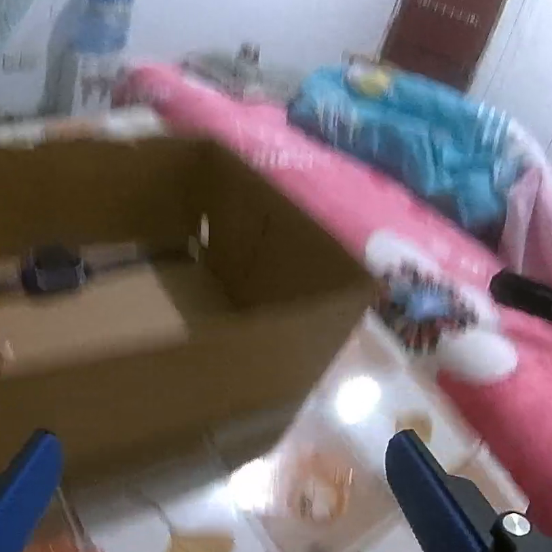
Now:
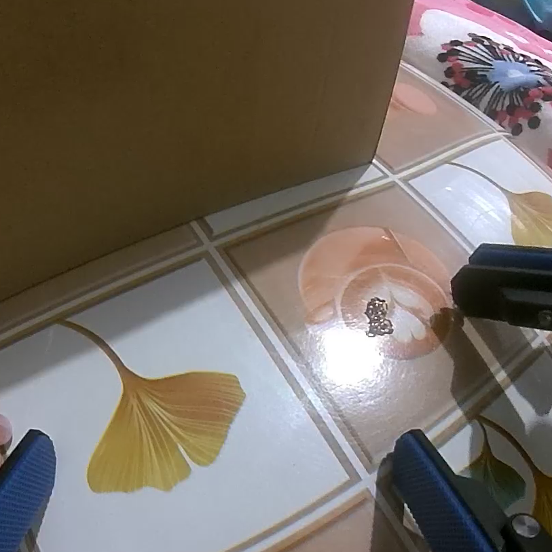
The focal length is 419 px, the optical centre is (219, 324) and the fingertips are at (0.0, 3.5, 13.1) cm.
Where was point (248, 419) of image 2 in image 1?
out of view
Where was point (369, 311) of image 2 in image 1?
[301, 498]
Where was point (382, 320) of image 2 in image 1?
[307, 503]
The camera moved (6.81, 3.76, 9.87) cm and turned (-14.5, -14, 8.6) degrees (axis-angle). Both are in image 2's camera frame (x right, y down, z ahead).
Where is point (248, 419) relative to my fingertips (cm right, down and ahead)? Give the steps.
Match in image 1: out of view, so can't triangulate
Estimated depth ≈ 11.9 cm
Right of the camera = (x - centre x) · depth / focal length = (248 - 219) · 11.9 / 419 = 0.8 cm
Down from the camera = (y - centre y) · depth / focal length = (419 - 324) · 11.9 / 419 = 2.7 cm
Offset = (right, down, depth) - fingertips = (0.8, 2.7, 11.9) - (0.0, 3.5, 13.1) = (0.8, -0.8, -1.2) cm
If I closed now, would that point be between the fingertips? maybe
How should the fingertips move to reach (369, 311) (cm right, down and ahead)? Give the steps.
Match in image 1: (301, 498)
Lens distortion: too large to triangulate
Estimated depth ≈ 13.7 cm
Right of the camera ≈ 5.1 cm
Down from the camera ≈ -0.4 cm
Offset = (right, down, depth) - fingertips = (5.1, -0.4, 13.7) - (0.0, 3.5, 13.1) = (5.1, -3.9, 0.6) cm
If I closed now, would that point be between the fingertips? no
